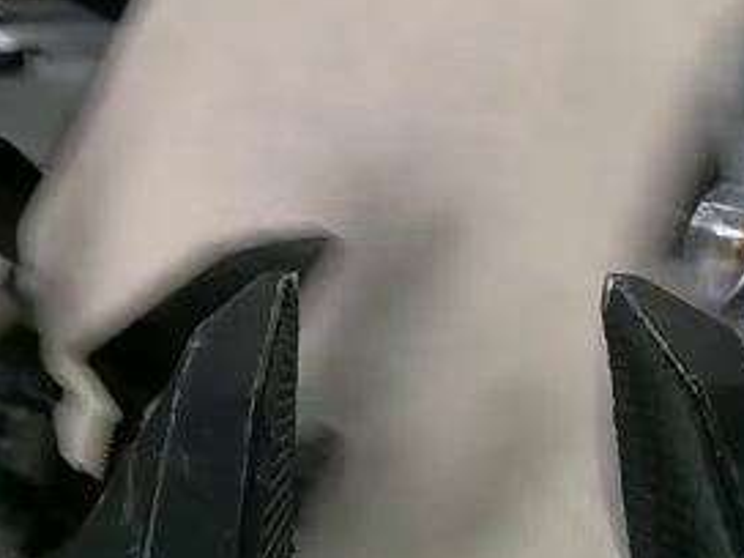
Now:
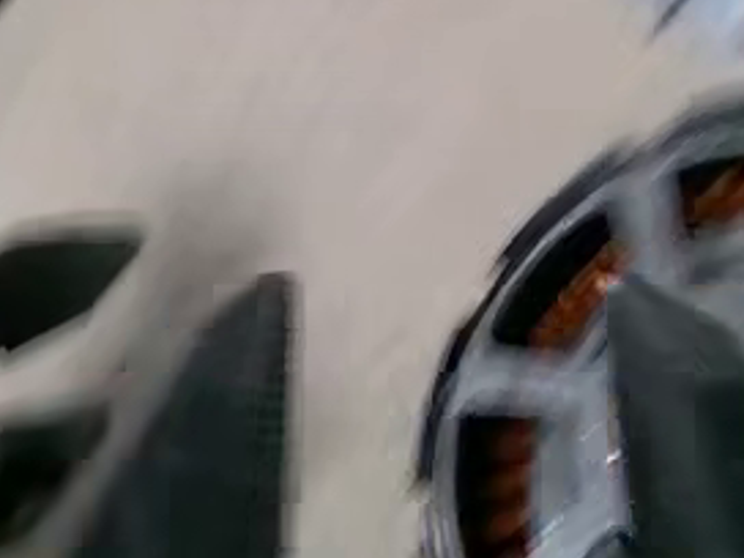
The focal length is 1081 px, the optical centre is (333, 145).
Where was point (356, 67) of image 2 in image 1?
[533, 28]
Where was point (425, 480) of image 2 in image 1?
hidden
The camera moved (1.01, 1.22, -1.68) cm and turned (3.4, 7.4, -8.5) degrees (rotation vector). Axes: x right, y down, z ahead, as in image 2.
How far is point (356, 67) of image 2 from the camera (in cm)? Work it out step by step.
In image 1: (533, 28)
Lens distortion: small
Corrected for the turn = (533, 28) rotated by (-3.4, -7.4, 8.5) degrees = (401, 114)
Shift in y = 114 − 67 = 47 px
Pixels from centre = 114 − 145 = -31 px
Depth = (focal length × move down − pixels from centre × move ahead) ÷ shift = (1081 × 1.22 − (-31) × (-1.68)) ÷ 47 = (1318.82 − 52.08) ÷ 47 = 1266.74 ÷ 47 = 27.0 cm
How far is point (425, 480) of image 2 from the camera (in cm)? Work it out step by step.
In image 1: hidden, so can't triangulate
Depth ≈ 13.8 cm
